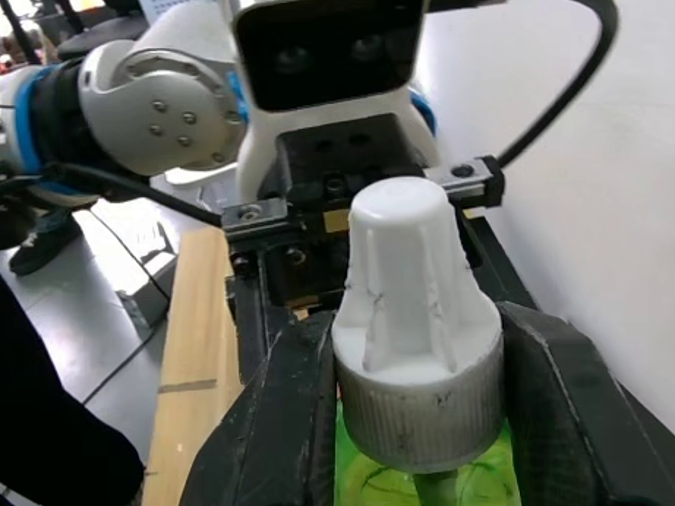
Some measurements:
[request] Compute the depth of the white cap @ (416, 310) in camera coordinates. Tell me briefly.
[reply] Roughly 8.1 cm.
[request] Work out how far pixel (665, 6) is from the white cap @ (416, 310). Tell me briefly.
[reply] Estimated: 26.0 cm.
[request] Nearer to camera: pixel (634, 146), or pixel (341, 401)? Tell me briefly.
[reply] Looks like pixel (341, 401).
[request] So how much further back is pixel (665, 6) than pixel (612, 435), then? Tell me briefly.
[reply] Something like 19.7 cm.
